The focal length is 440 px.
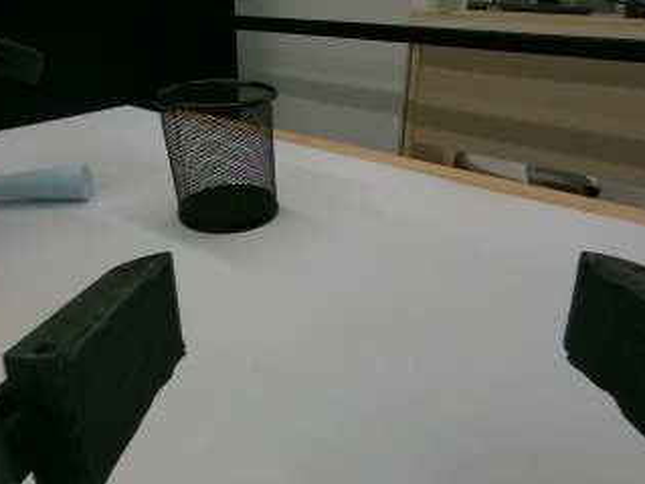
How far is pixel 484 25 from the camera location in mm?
1237

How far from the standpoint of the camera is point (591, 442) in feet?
0.59

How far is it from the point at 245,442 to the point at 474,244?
0.22 meters

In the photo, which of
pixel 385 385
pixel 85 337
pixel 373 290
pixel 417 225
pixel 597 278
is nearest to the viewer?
pixel 85 337

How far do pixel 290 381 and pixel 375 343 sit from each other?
2.00 inches

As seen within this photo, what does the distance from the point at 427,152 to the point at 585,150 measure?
553 mm

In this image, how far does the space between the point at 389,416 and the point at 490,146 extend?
4.573 feet

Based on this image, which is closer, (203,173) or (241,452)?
(241,452)

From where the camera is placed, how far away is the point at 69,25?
1.36 m

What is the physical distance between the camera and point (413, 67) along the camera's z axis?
1.44m

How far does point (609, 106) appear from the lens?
118.2cm

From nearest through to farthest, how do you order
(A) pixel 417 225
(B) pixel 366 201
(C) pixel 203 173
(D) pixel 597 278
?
(D) pixel 597 278 → (C) pixel 203 173 → (A) pixel 417 225 → (B) pixel 366 201

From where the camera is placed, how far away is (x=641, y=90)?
3.692 feet

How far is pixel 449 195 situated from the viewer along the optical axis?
40.7 cm

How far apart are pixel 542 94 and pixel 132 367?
1444mm

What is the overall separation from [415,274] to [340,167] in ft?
0.69

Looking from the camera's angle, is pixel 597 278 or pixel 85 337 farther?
pixel 597 278

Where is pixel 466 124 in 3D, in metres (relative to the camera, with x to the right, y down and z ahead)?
(0.476, -0.388, 1.439)

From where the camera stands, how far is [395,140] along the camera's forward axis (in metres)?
1.56

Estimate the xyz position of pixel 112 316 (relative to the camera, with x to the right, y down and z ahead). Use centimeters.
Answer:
(-3.3, 1.2, 7.0)

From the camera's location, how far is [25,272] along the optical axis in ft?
0.96

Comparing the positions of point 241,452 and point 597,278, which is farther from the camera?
point 241,452

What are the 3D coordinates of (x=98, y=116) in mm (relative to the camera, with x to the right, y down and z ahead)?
(-325, -182, 644)
